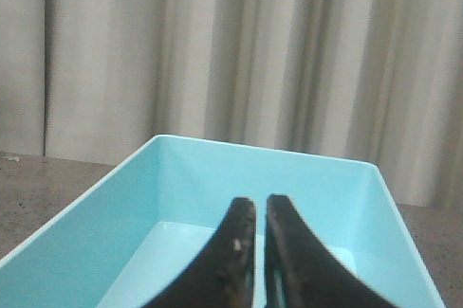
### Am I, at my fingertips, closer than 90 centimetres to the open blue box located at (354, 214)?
yes

